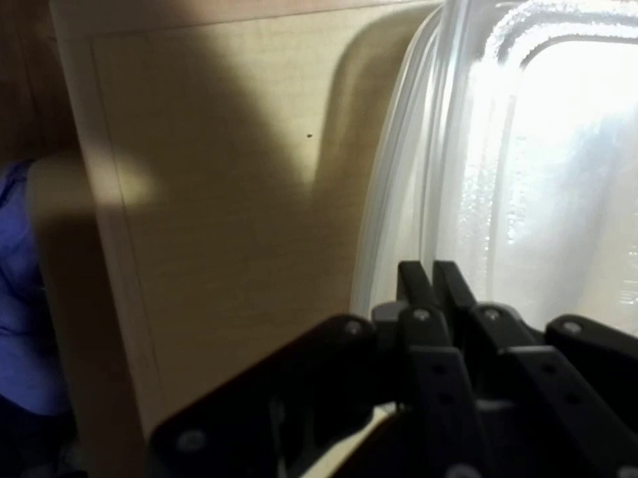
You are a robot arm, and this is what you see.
the inner bowl at (581,198) depth value: 21.6 centimetres
the point at (595,266) depth: 22.2 centimetres
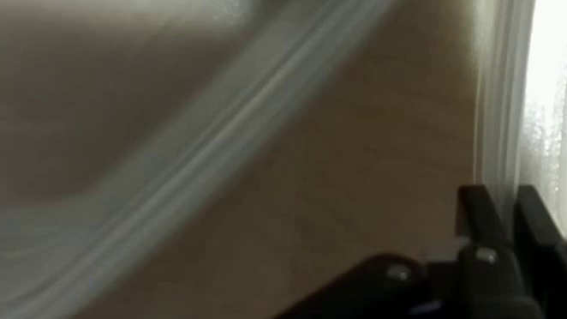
the loose bowl at (42,105) depth value: 21.5 centimetres
the point at (424,143) depth: 21.3 centimetres
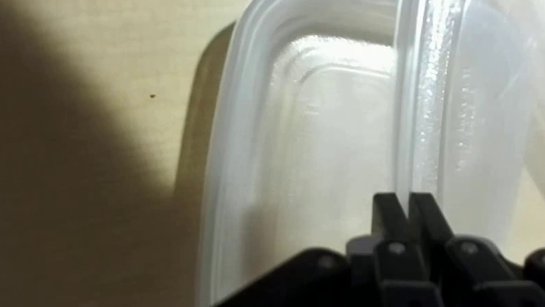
the point at (357,260) depth value: 12.9 centimetres
the resting bowl at (327,130) depth: 30.3 centimetres
